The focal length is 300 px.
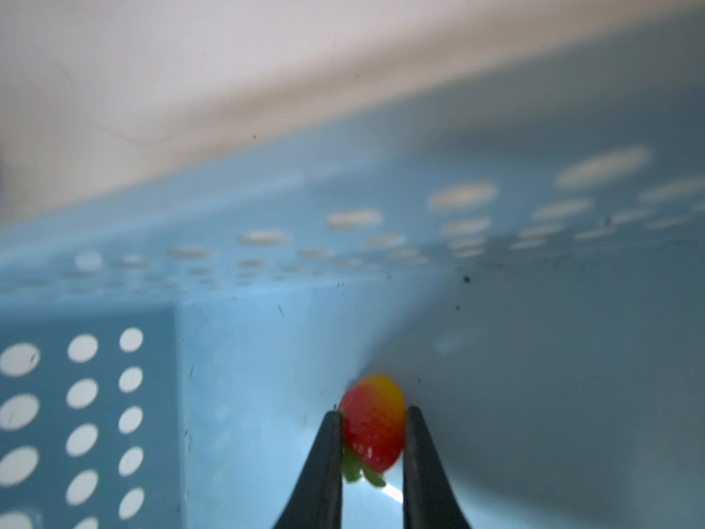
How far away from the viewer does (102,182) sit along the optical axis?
169 millimetres

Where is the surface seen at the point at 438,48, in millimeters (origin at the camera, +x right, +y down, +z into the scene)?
(33, -76, 111)

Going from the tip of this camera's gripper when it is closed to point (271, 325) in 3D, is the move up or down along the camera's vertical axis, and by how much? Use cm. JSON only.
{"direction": "up", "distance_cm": 2.6}

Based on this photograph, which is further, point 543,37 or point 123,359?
point 123,359

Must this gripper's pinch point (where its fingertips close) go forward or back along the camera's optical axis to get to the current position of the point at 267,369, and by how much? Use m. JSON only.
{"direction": "forward", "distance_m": 0.029}

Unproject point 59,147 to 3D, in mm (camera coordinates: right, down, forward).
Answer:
(-178, -66, 185)

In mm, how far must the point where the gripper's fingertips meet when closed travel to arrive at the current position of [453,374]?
35

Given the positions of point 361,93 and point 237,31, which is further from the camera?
point 237,31

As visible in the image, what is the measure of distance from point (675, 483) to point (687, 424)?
0.016 m

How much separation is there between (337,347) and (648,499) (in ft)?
0.330

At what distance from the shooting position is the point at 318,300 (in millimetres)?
118

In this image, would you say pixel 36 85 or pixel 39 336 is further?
pixel 36 85

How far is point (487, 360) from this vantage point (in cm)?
9.7

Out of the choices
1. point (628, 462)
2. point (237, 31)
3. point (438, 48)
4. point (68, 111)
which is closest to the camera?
point (628, 462)

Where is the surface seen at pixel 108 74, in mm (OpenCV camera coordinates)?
(-141, -102, 174)

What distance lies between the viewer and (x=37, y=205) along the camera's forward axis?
18.8cm

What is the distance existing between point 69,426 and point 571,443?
0.541ft

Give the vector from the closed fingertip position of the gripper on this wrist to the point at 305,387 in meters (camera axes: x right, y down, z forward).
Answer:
(-0.022, -0.004, 0.024)

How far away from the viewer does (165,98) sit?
6.16 inches

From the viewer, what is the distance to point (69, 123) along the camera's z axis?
0.183 m

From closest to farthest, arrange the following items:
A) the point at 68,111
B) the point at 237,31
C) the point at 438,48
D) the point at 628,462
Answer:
1. the point at 628,462
2. the point at 438,48
3. the point at 237,31
4. the point at 68,111

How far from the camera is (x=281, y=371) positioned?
123 millimetres

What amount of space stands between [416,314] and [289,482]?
0.082 meters

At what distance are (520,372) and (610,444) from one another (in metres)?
0.029

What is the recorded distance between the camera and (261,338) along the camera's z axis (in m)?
0.126

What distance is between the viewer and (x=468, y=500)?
0.097m

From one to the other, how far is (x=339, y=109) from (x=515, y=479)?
0.139 m
